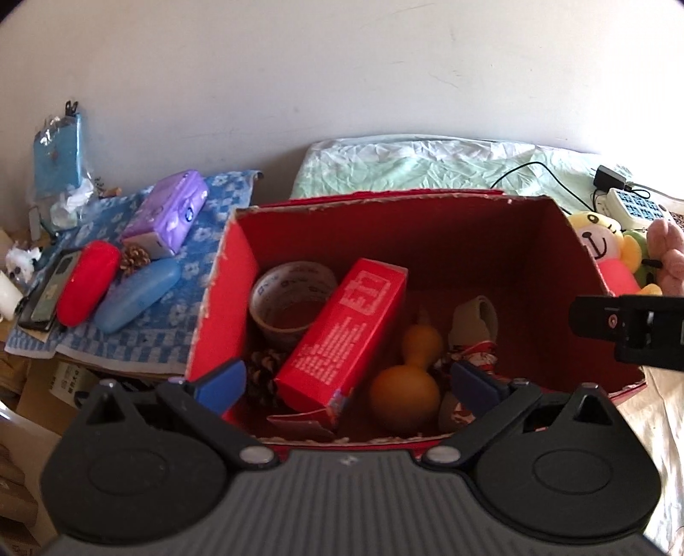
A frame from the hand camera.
red case (x, y): (88, 282)
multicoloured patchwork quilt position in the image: can't see any multicoloured patchwork quilt
red box position in the image: (222, 300)
